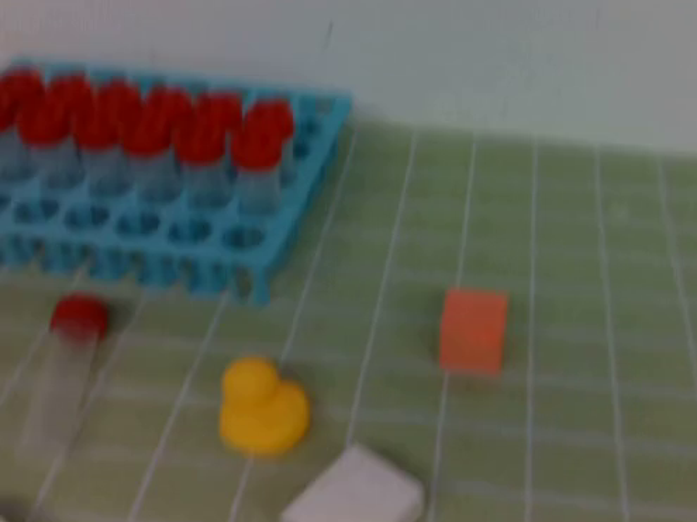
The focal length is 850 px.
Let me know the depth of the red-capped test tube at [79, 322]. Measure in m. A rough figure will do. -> 0.51 m.
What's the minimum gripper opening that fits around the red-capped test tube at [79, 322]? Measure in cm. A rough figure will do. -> 3 cm.
